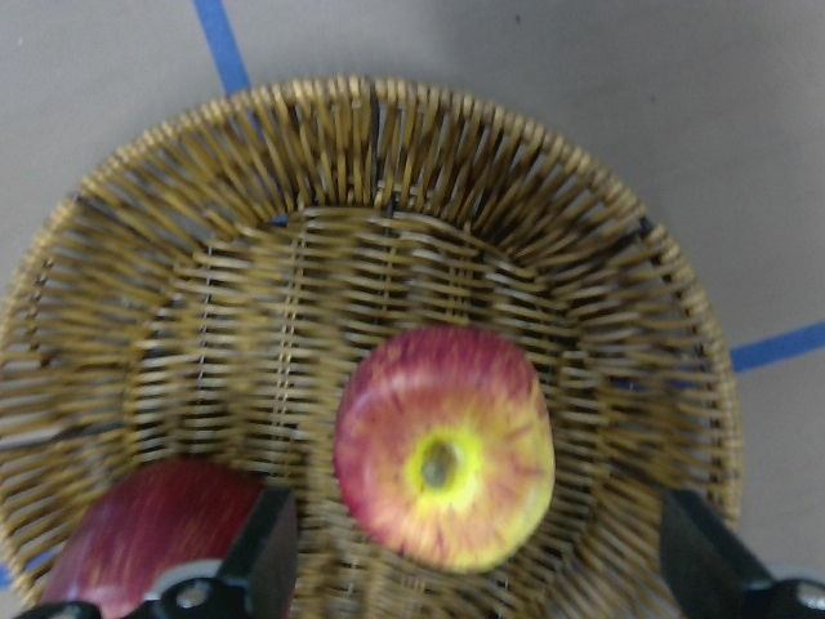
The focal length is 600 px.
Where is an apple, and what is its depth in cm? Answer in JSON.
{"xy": [445, 463], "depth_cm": 15.8}
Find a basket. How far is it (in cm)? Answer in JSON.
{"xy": [199, 299], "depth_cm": 21.5}
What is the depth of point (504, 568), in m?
0.227
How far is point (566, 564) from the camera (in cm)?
22.2
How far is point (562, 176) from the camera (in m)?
0.186
